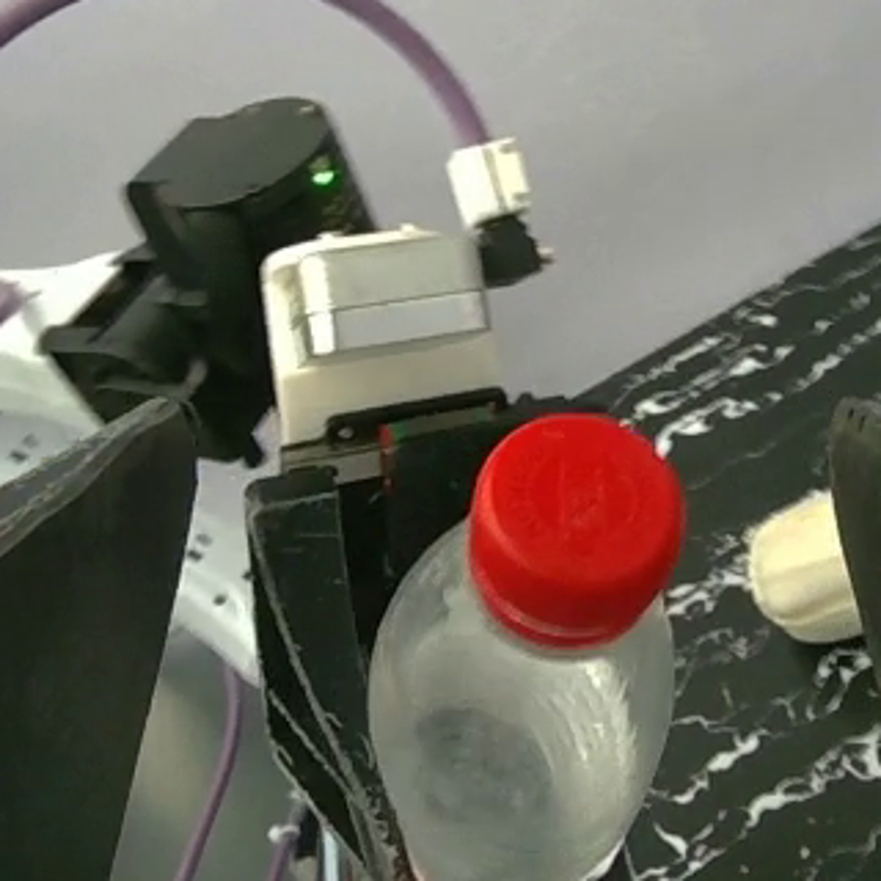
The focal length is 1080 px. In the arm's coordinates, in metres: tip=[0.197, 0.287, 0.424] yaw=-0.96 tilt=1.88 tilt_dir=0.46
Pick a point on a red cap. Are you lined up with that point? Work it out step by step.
Red cap: at (579, 507)
Spot straight below the gripper: (568, 510)
Gap right in the picture ≈ 0.001 m
Gap up in the picture ≈ 0.001 m
Picture right, in the arm's axes = (cos(yaw), sin(yaw)) = (cos(-0.96), sin(-0.96)) = (0.574, -0.819)
Picture up, in the arm's axes = (-sin(yaw), cos(yaw)) = (0.819, 0.574)
Move = gap right × picture right + gap up × picture up = 0.001 × (0.574, -0.819) + 0.001 × (0.819, 0.574) = (0.001, 0.000) m
Goal = tip + move = (0.197, 0.287) + (0.001, 0.000) = (0.198, 0.287) m
Distance to move = √(0.001² + 0.000²) = 0.001 m
Lined up (within 0.02 m)? 0.001 < 0.02, so yes
